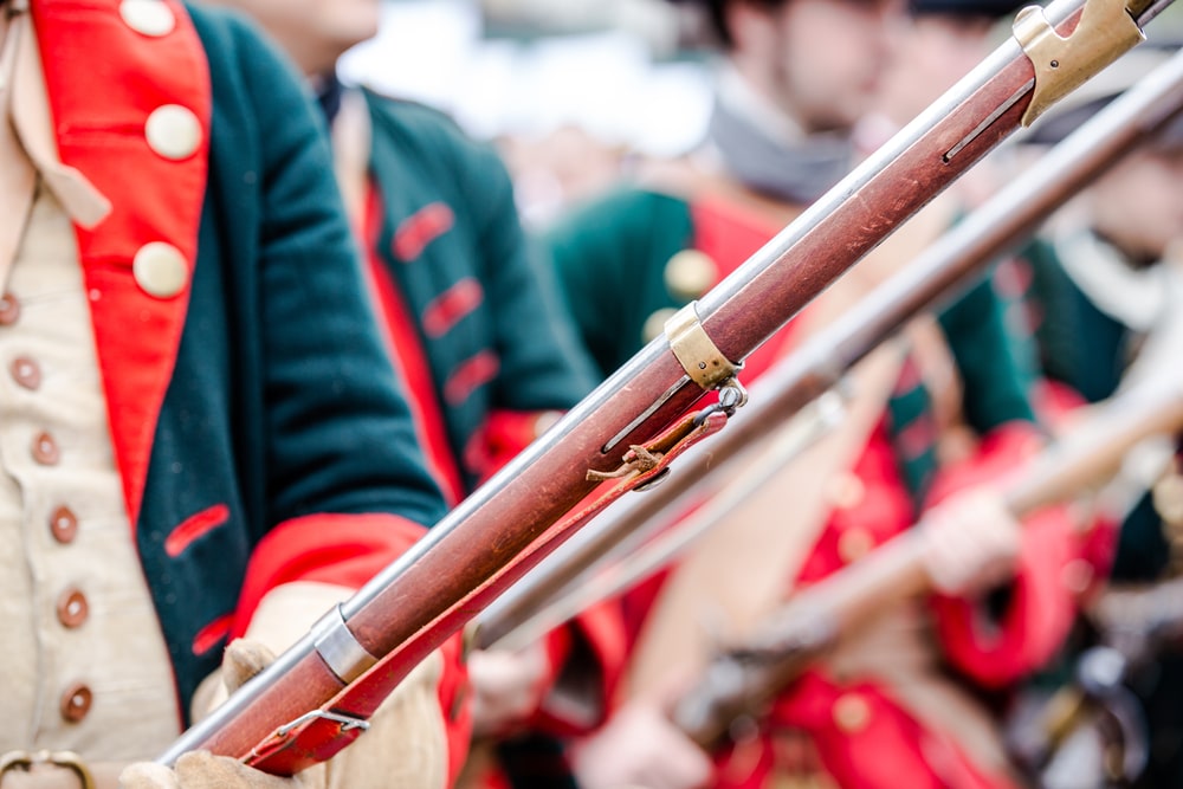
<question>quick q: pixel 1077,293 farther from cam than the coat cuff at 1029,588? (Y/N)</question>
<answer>Y</answer>
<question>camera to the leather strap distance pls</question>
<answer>93.0 cm</answer>
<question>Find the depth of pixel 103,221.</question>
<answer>98.0 cm</answer>
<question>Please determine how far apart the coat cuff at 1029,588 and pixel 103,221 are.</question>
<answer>87.0 cm</answer>
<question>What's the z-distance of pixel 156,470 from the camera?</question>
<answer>98.2 cm</answer>
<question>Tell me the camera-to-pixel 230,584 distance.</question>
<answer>101.1 cm</answer>
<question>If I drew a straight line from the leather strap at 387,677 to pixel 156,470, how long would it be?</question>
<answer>16.6 cm</answer>
